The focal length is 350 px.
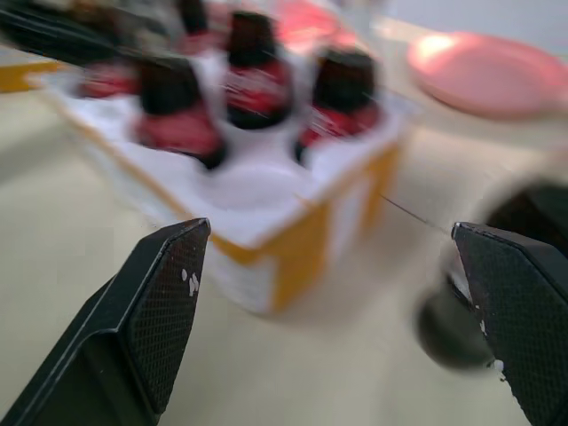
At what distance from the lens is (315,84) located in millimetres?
202

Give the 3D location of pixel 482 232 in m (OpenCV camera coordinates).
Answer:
(0.051, 0.005, 0.088)

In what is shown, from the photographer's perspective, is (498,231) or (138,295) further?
(498,231)

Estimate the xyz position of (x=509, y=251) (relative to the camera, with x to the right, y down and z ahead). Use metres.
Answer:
(0.050, 0.009, 0.075)

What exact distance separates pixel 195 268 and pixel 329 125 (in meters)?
0.143

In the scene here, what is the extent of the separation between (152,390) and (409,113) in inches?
8.31

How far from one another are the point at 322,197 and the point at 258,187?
3.8 centimetres

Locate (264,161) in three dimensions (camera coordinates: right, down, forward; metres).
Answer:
(-0.009, -0.030, 0.209)

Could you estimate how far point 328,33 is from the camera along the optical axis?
51.4 cm

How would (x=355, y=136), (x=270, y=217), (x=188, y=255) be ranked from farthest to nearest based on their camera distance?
(x=355, y=136) → (x=270, y=217) → (x=188, y=255)

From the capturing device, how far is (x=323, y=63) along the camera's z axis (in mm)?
194

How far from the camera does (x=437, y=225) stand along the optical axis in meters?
0.268

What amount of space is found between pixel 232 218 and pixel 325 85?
9.5 cm

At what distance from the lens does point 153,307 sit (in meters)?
0.065

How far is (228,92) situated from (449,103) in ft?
0.875

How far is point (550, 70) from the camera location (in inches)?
16.51

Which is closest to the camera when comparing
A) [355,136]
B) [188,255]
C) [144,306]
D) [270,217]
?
[144,306]

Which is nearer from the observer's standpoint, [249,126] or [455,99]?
[249,126]

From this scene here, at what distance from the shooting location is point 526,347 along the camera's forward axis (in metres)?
0.068

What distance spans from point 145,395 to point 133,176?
0.548ft

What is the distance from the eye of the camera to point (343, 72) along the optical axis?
19.1cm

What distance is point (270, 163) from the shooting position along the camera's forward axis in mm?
207
